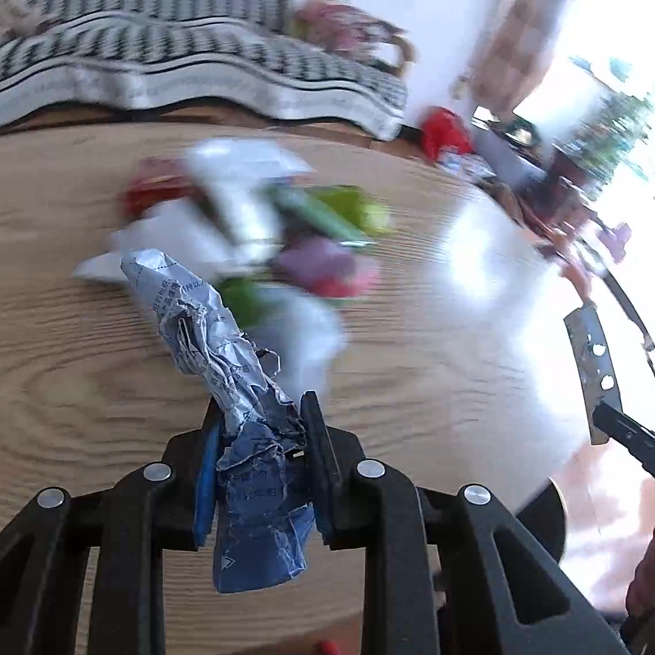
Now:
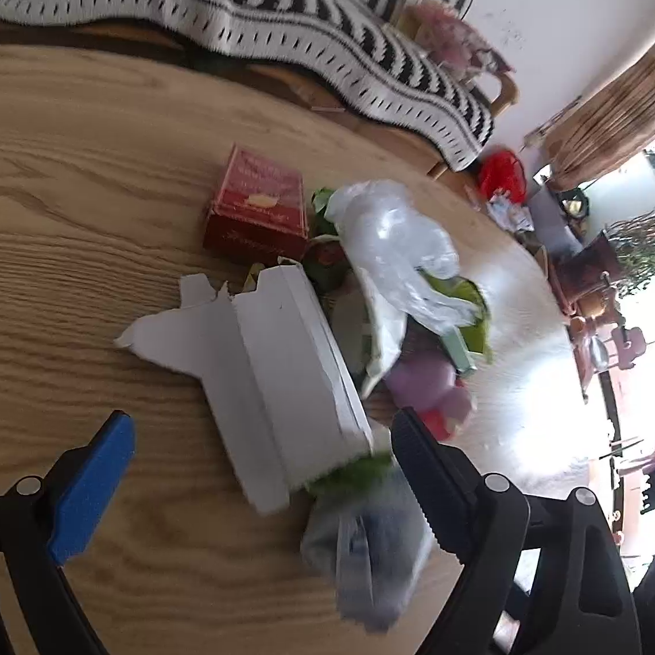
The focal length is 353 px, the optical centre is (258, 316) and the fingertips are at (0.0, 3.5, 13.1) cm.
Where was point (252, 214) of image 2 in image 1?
[152, 184]
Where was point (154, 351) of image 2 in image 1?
[96, 273]
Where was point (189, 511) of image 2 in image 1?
[143, 371]
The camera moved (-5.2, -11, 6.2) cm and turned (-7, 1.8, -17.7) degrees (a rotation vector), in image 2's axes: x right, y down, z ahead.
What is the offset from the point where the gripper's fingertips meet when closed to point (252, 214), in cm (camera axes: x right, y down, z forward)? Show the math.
Same point in image 1: (152, 184)
Lens distortion: too large to triangulate
Depth ≈ 19.4 cm
Right of the camera ≈ -0.3 cm
Down from the camera ≈ -5.8 cm
From the fingertips = (right, down, depth) − fingertips = (-0.3, -5.8, 19.4) − (0.0, 3.5, 13.1) = (-0.3, -9.3, 6.3) cm
Would closing now pinch that exact spot? no
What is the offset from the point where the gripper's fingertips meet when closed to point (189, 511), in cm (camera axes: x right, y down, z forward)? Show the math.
Same point in image 1: (143, 371)
Lens distortion: too large to triangulate
Depth ≈ 15.1 cm
Right of the camera ≈ -3.4 cm
Down from the camera ≈ 9.5 cm
From the fingertips = (right, down, depth) − fingertips = (-3.4, 9.5, 15.1) − (0.0, 3.5, 13.1) = (-3.4, 6.0, 2.0) cm
Would closing now pinch that exact spot? no
